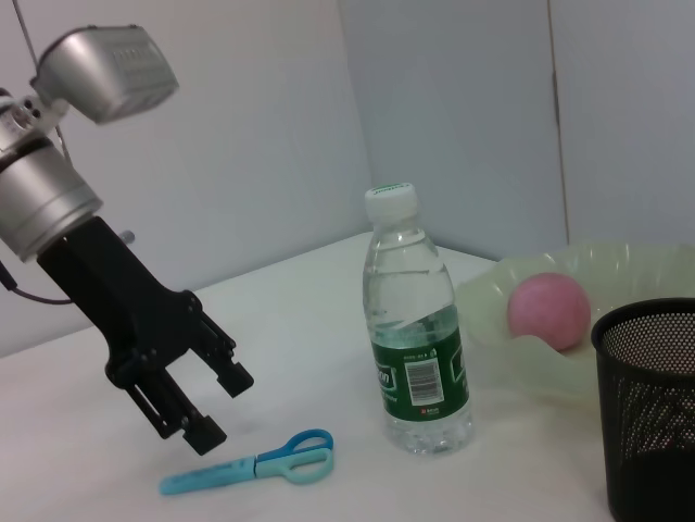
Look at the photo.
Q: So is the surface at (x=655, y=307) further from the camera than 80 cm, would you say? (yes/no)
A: no
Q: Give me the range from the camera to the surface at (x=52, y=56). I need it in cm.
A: 36.5
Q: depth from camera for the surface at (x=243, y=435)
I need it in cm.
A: 51.0
